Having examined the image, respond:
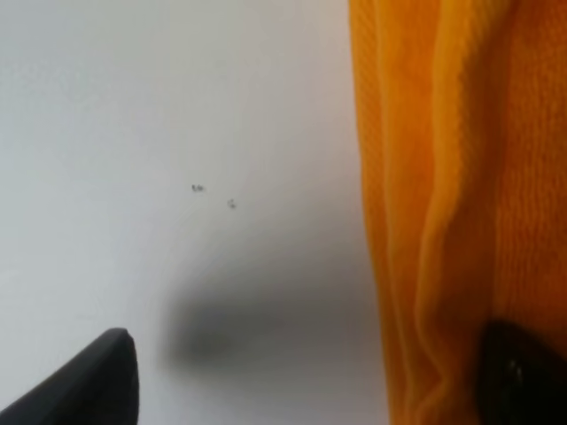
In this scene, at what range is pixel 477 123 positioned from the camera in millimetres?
101

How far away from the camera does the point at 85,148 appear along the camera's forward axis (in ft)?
0.400

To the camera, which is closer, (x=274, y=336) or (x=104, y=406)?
(x=104, y=406)

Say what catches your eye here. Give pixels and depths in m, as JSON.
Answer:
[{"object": "bare table", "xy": [178, 133], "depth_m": 0.120}]

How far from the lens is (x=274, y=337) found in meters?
0.128

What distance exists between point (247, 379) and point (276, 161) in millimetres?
53

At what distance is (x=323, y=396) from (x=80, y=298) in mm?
62

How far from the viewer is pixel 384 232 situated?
0.380 feet

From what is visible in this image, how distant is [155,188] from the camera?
0.122 m

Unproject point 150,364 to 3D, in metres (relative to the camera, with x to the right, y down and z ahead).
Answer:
(-0.032, 0.037, 0.129)

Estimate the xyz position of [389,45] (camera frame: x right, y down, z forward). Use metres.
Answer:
(0.021, -0.032, 0.105)

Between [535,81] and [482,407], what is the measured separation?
6.6 centimetres

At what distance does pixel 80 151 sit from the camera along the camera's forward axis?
12.2 cm

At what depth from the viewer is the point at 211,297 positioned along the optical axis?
12.6cm

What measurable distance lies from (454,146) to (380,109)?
1.8 cm

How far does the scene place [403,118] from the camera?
107mm
